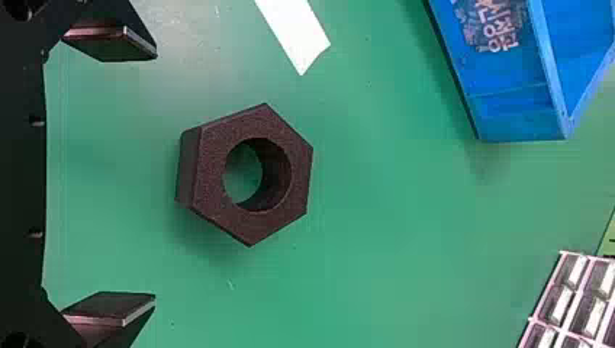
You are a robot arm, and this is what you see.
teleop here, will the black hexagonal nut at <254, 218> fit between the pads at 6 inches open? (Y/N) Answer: Y.
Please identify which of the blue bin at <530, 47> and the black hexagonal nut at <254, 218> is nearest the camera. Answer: The black hexagonal nut.
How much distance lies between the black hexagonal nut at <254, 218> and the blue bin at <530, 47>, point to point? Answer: 13.4 inches.
